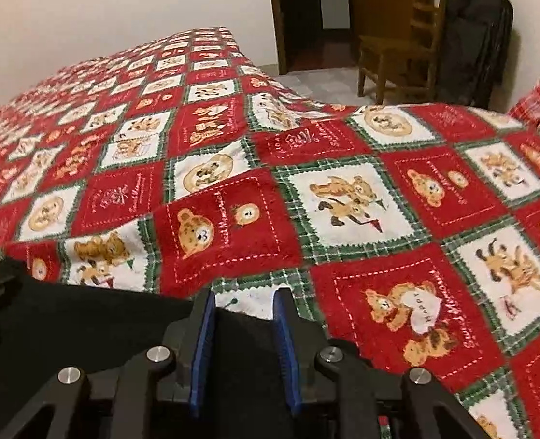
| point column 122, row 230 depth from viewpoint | 20.7 cm. |
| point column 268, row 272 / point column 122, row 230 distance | 12.0 cm. |
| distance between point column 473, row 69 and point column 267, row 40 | 158.6 cm. |
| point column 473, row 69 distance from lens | 111.1 cm. |
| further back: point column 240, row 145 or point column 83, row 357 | Point column 240, row 145. |
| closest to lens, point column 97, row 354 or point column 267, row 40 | Point column 97, row 354. |
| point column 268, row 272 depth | 16.7 cm. |
